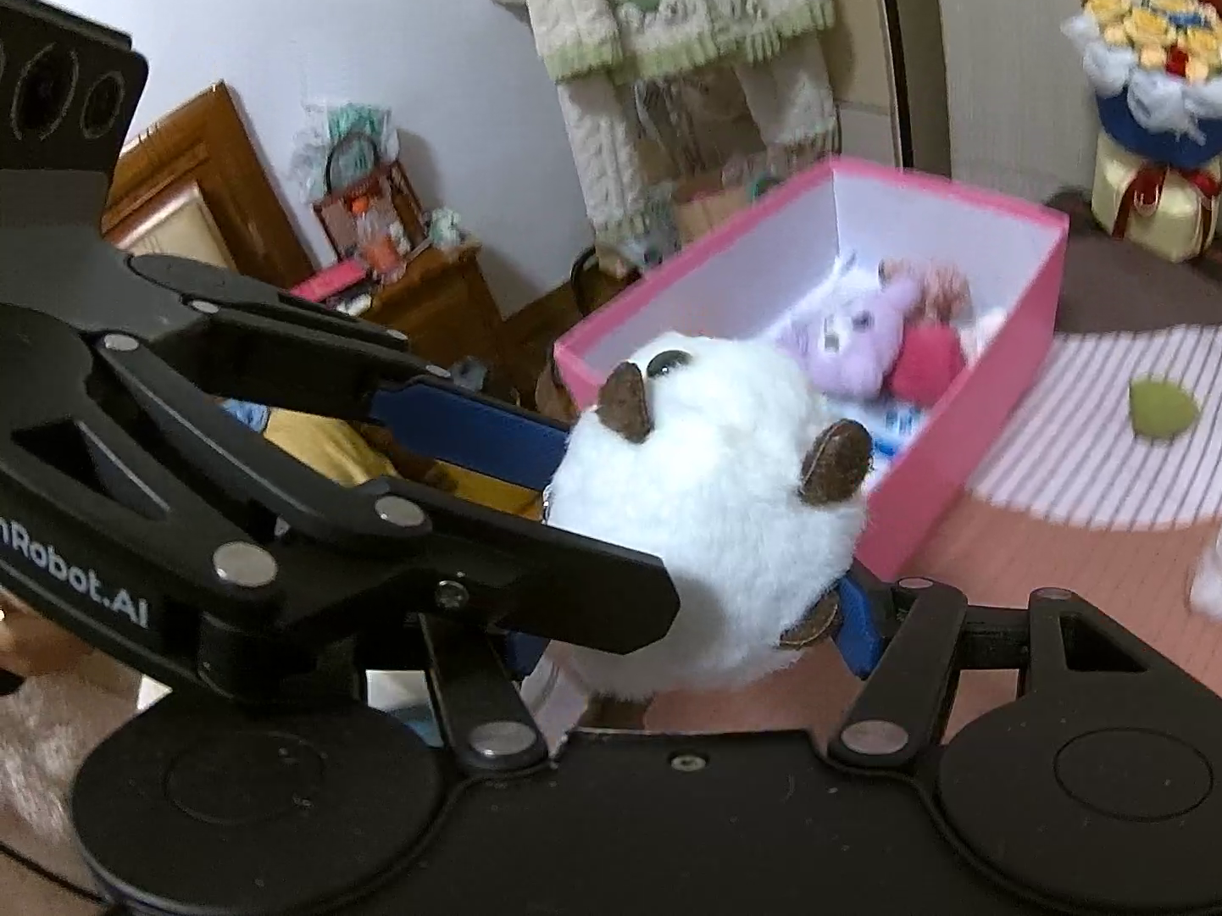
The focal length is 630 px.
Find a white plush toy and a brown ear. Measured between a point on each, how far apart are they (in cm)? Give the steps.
White plush toy: pixel (708, 458), depth: about 10.6 cm
Brown ear: pixel (835, 466), depth: about 10.7 cm
Gap in the image plane: about 2.2 cm
Depth gap = 10.7 - 10.6 = 0.1 cm
Distance = sqrt(gap in the image plane^2 + depth gap^2) = sqrt(2.2^2 + 0.1^2) = 2.2 cm
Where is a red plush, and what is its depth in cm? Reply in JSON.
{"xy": [930, 363], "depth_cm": 36.4}
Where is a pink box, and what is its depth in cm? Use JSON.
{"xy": [741, 274], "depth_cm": 45.3}
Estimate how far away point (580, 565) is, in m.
0.09
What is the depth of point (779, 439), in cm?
11.1
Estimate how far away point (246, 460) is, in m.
0.07
